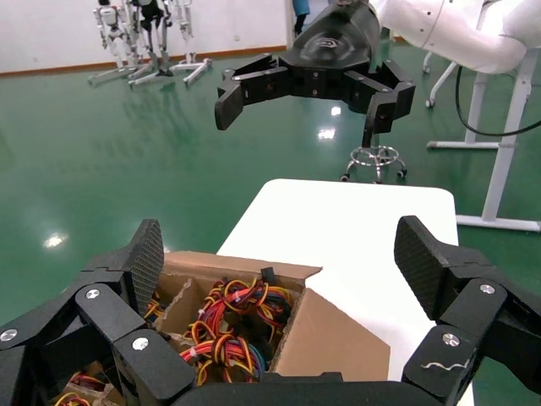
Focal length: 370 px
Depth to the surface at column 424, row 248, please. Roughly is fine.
around 134 mm
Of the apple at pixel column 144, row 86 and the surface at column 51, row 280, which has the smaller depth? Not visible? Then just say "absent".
absent
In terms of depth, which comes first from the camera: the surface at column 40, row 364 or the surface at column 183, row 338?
the surface at column 40, row 364
